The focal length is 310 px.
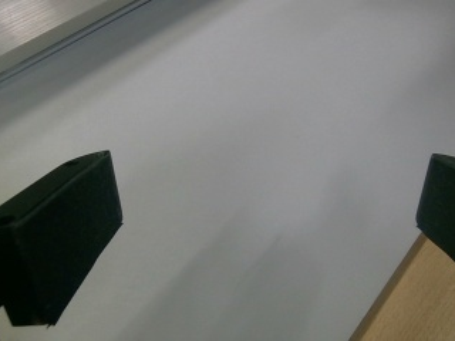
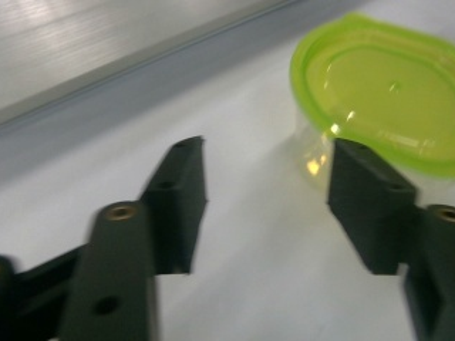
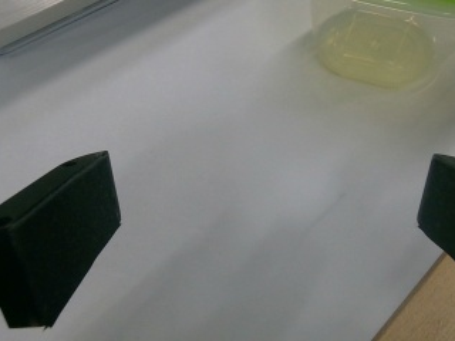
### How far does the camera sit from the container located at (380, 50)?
18.2 cm.

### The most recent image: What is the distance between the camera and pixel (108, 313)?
12.2 cm.

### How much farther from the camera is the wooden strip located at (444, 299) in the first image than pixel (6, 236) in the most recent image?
6.0 cm.

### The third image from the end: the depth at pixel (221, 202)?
14.9 cm.

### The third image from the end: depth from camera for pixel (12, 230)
5.9 cm.

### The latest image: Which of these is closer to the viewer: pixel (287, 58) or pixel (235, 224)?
Pixel (235, 224).

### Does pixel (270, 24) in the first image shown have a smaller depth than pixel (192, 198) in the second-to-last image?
Nope.

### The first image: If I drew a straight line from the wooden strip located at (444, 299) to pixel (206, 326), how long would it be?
9.6 cm.

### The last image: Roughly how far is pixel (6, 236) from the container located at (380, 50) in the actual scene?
20.2 cm.

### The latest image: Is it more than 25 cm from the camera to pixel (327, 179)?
Nope.

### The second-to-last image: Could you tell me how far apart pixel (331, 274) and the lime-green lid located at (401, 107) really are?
9.2 cm.

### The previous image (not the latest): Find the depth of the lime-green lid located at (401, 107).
14.8 cm.

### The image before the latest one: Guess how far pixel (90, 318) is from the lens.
5.0 cm.

